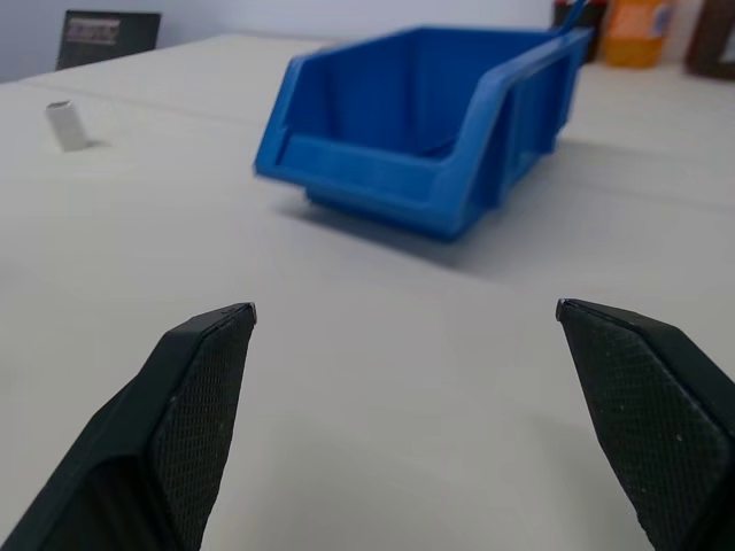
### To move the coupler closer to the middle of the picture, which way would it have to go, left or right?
Right.

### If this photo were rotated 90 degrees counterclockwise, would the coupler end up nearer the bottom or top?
Bottom.

